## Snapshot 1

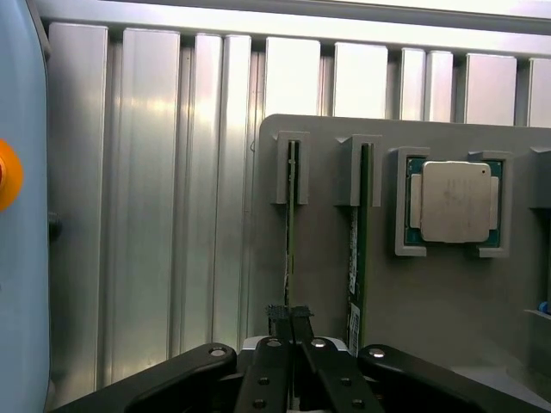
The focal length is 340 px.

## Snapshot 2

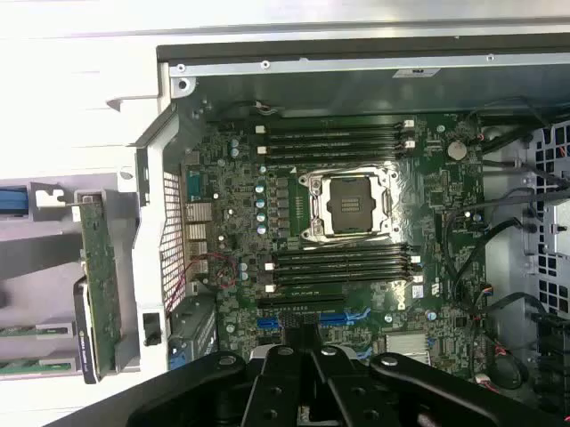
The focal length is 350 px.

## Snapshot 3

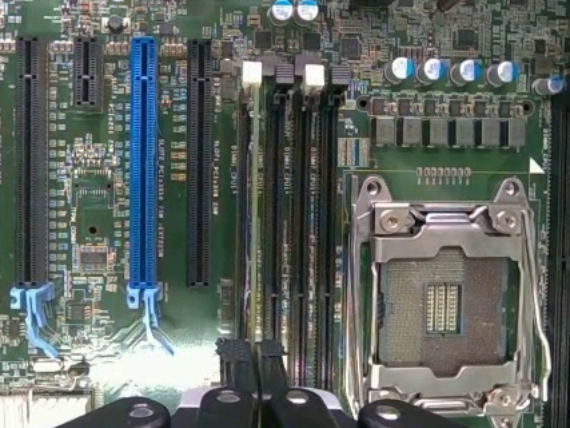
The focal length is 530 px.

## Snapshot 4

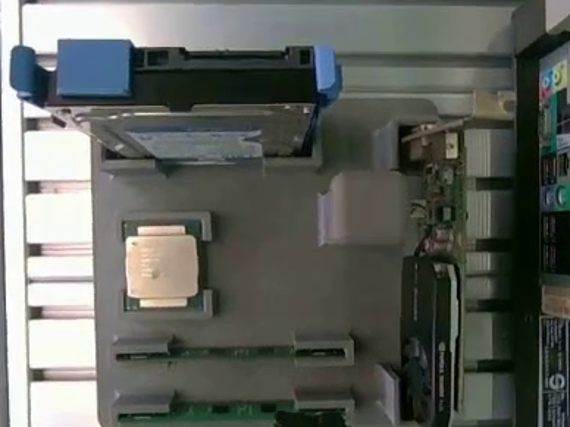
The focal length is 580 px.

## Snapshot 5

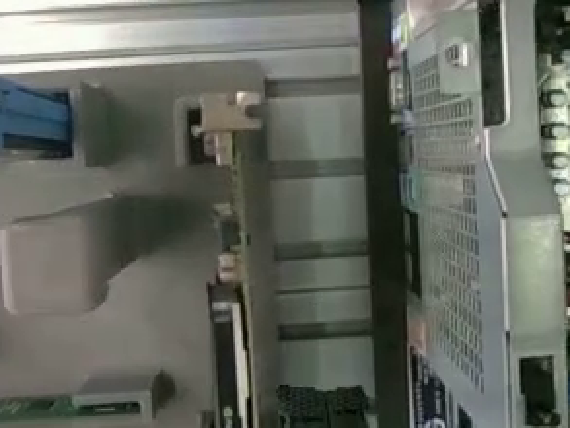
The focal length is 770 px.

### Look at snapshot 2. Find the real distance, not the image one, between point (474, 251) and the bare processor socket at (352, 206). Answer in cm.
approx 13.2 cm

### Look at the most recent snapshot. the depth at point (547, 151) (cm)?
Close to 35.7 cm.

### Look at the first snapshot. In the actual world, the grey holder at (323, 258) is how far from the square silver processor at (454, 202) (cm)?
The distance is about 7.6 cm.

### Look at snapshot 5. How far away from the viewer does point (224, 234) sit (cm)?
It's about 30.9 cm away.

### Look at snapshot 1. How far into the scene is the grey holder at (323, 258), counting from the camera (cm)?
Close to 18.9 cm.

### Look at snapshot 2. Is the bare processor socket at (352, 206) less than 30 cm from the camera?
no

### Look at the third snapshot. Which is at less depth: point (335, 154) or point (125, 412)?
That would be point (125, 412).

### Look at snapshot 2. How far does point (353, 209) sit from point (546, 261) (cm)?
20.8 cm

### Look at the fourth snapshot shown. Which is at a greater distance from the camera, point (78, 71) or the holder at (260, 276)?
The holder at (260, 276) sits farther back.

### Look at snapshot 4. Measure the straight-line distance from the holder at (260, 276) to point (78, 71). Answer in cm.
That's roughly 18.6 cm.

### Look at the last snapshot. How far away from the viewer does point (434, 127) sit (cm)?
Roughly 28.1 cm from the viewpoint.

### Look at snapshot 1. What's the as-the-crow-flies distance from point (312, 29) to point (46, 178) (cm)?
16.1 cm

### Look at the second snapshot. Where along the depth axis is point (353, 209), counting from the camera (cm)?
Somewhere near 35.8 cm.

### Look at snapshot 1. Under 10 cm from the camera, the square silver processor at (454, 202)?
no

